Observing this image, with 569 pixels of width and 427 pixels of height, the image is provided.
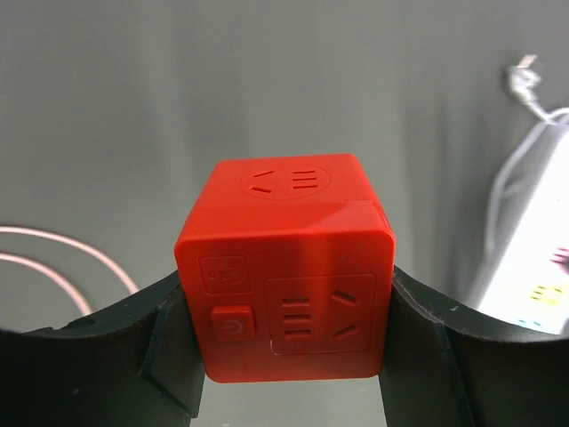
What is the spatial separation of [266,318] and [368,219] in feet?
0.131

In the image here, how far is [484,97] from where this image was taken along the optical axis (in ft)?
1.291

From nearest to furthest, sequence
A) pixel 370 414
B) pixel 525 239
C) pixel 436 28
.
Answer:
pixel 525 239 < pixel 436 28 < pixel 370 414

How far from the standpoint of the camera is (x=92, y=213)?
0.221m

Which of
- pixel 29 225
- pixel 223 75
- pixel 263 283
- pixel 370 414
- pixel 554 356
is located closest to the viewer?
pixel 554 356

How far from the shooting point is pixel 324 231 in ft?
0.282

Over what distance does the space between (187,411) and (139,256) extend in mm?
156

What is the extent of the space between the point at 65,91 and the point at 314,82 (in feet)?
0.584

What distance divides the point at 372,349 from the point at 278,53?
234mm

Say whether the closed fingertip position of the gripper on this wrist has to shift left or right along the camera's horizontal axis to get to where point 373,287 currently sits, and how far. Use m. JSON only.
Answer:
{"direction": "right", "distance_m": 0.022}

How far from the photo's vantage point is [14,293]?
0.677 feet

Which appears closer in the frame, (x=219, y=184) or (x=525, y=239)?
(x=219, y=184)

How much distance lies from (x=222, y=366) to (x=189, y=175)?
0.167 metres

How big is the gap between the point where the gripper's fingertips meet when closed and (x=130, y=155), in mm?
144

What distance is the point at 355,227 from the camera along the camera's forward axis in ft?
0.286

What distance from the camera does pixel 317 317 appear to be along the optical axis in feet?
0.321

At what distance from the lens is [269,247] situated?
8.7cm

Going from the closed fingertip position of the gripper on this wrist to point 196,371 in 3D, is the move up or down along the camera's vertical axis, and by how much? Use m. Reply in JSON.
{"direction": "down", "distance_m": 0.032}

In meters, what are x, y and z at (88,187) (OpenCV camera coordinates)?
(-0.127, -0.017, 0.219)

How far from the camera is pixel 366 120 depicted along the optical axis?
0.317 meters

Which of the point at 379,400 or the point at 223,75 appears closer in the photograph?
the point at 223,75

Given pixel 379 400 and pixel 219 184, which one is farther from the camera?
pixel 379 400

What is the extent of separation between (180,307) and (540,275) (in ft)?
1.093

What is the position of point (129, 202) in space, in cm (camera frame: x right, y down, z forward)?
(-10.7, -0.8, 23.1)

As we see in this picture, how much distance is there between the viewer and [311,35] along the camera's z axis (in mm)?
279

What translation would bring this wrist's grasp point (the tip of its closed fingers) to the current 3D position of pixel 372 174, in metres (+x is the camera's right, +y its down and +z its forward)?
(0.078, -0.056, 0.180)

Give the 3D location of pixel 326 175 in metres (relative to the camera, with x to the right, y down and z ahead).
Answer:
(0.012, -0.013, 0.115)
